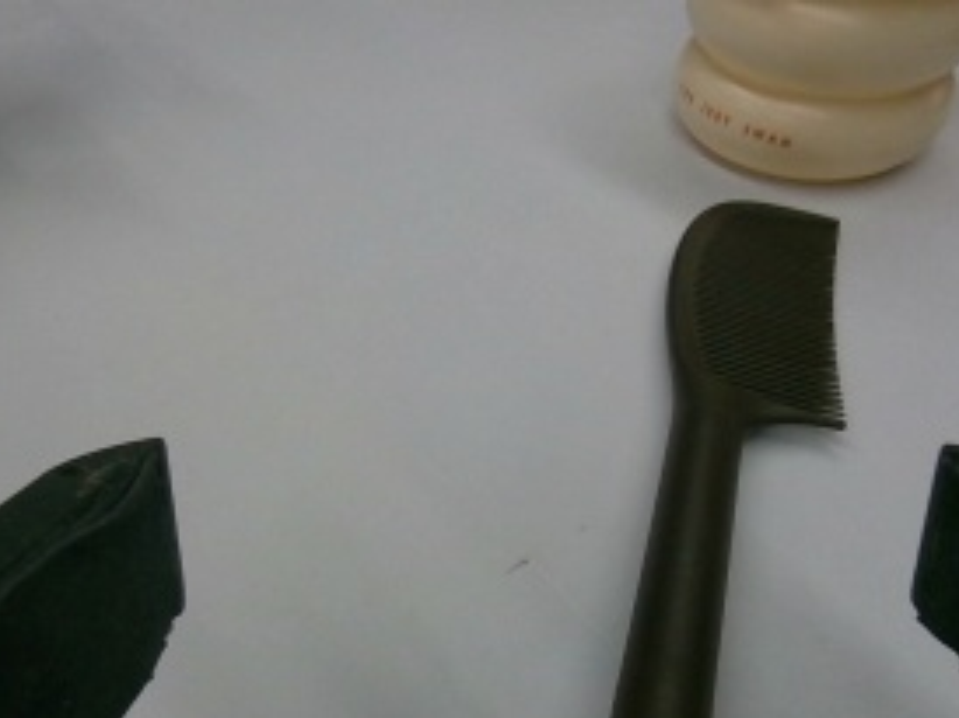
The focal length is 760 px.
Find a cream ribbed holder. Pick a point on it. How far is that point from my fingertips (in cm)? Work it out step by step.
Where the fingertips would meet: at (542, 464), depth ~ 11.2 cm
Cream ribbed holder: at (813, 78), depth ~ 24.9 cm
Forward = object depth - fingertip depth = 24.9 - 11.2 = 13.7 cm
Right of the fingertips ~ 10.1 cm
Down from the fingertips ~ -11.9 cm
Straight-line distance = sqrt(forward**2 + right**2 + down**2) = sqrt(13.7**2 + 10.1**2 + (-11.9)**2) = 20.8 cm
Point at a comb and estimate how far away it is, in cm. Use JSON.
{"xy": [754, 355], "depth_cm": 21.5}
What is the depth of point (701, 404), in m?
0.198
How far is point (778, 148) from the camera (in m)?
0.270
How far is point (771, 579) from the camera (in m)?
0.179
